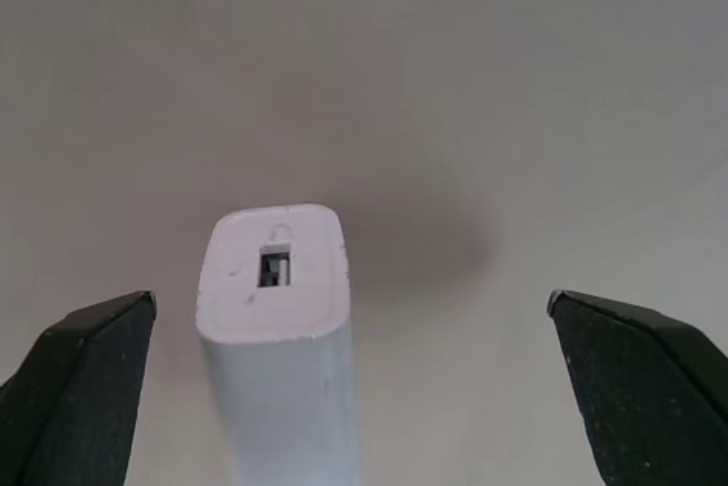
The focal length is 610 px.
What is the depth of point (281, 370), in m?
0.093
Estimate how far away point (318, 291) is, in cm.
9.5
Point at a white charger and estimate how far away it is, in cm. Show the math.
Position in the image: (277, 373)
Edges: (208, 375), (352, 366)
Apparent span = sqrt((352 - 208)^2 + (375 - 366)^2) = 144 px
True span: about 2.3 cm
Depth = focal length * true span / apparent span = 610 * 2.3 / 144 = 9.7 cm
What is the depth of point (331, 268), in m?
0.099
